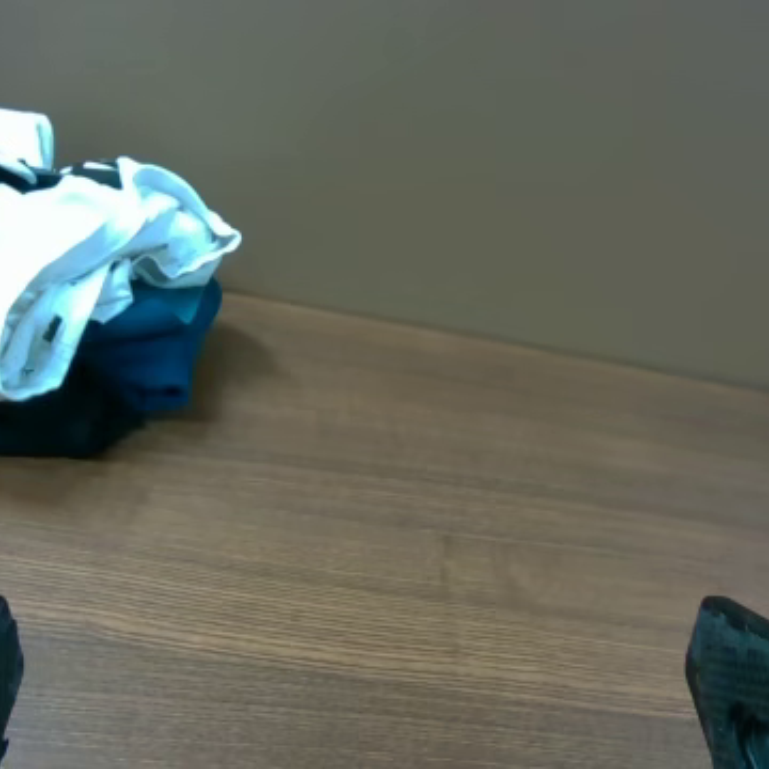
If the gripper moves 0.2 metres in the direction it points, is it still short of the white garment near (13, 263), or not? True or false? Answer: true
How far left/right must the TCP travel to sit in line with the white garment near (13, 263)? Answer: left by 0.166 metres
